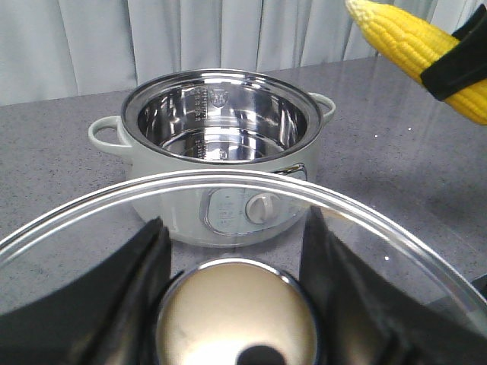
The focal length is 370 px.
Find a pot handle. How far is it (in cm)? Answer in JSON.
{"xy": [112, 122], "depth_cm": 43.3}
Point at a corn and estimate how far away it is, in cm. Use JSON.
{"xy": [412, 42], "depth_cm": 33.6}
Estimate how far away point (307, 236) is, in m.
0.126
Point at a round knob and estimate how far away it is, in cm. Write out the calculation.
Position in the image: (262, 207)
Edge pixels: (246, 208), (279, 208)
Apparent span = 279 - 246 = 33 px
Actual span ≈ 3.3 cm
Depth = focal length · actual span / apparent span = 370 · 3.3 / 33 = 37.0 cm
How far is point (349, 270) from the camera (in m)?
0.090
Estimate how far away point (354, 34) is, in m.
0.975
